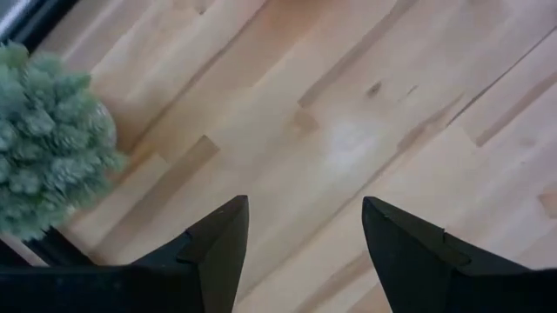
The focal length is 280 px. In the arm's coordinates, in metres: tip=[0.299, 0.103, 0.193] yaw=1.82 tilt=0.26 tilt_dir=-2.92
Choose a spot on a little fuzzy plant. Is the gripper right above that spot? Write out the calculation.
Little fuzzy plant: at (48, 138)
Going straight down, the gripper lands at: (290, 159)
Error right in the picture ≈ -0.179 m
Error up in the picture ≈ 0.027 m
Picture right, in the arm's axes = (cos(yaw), sin(yaw)) = (cos(1.82), sin(1.82)) = (-0.247, 0.969)
Picture up, in the arm's axes = (-sin(yaw), cos(yaw)) = (-0.969, -0.247)
Move = error right × picture right + error up × picture up = -0.179 × (-0.247, 0.969) + 0.027 × (-0.969, -0.247) = (0.018, -0.180) m
New position = tip + move = (0.299, 0.103) + (0.018, -0.180) = (0.317, -0.077) m
Distance to move = √(0.018² + (-0.180)²) = 0.181 m
Lined up (within 0.02 m)? 0.181 ≥ 0.02, so no
